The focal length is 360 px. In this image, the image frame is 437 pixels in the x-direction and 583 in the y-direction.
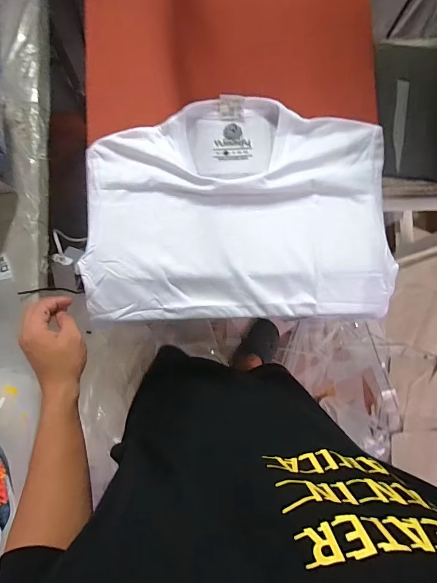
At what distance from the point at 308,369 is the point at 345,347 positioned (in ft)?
0.534

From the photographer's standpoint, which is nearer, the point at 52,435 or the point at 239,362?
the point at 52,435

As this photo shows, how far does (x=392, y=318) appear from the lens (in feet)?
4.568

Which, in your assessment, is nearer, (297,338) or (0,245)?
(0,245)

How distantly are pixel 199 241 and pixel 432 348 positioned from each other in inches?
48.19

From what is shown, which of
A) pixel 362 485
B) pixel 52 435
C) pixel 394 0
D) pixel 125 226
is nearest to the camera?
pixel 362 485

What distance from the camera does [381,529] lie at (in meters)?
0.215

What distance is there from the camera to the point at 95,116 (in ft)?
1.631

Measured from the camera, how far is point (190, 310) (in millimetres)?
491

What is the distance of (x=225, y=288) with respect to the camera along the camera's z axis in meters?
0.491

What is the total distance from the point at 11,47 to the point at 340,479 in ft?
2.765

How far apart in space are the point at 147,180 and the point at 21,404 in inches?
15.18

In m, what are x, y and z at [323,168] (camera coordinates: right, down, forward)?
(0.139, -0.163, 0.505)

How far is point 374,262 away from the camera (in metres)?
0.501

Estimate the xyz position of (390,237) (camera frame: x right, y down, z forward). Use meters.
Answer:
(0.465, -0.141, 1.030)

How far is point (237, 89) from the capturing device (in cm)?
52.9

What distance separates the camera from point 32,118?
0.622 metres

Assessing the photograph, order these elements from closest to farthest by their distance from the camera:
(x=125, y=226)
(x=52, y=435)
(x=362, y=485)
(x=362, y=485)
(x=52, y=435)
(x=125, y=226)

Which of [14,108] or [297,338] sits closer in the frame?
[14,108]

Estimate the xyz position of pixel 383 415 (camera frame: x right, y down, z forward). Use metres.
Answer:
(0.607, 0.464, 1.354)

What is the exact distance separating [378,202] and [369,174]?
0.039 m

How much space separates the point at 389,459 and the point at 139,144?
1.381 meters

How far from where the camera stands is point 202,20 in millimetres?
511
